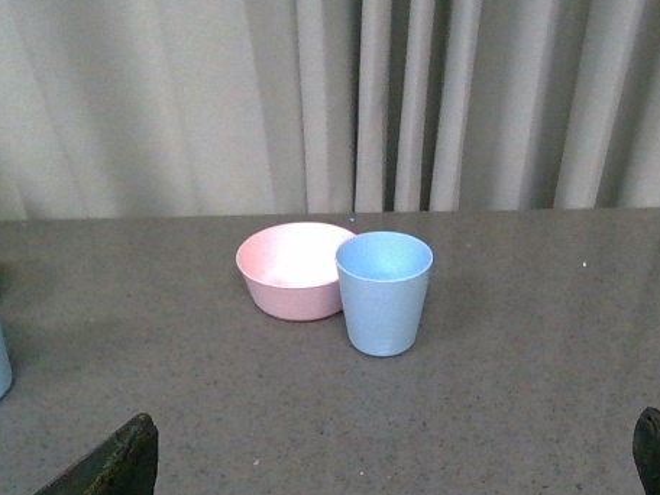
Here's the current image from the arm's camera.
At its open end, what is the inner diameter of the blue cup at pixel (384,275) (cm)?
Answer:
7.1
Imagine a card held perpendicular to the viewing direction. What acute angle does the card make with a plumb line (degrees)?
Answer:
28
